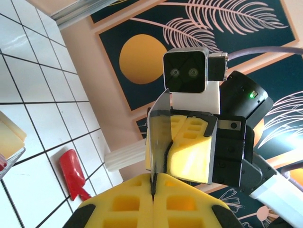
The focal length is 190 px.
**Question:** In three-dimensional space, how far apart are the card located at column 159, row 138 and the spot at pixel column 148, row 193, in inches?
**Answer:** Best guess: 1.3 in.

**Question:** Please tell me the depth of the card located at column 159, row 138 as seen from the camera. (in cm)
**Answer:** Estimated at 9.8 cm.

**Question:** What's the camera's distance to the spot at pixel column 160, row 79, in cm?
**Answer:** Depth: 68.0 cm.

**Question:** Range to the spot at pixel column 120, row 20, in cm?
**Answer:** Estimated at 67.8 cm.

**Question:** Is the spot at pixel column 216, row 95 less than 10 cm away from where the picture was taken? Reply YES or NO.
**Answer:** NO

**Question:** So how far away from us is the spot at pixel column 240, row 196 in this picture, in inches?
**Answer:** About 25.3 in from the camera.

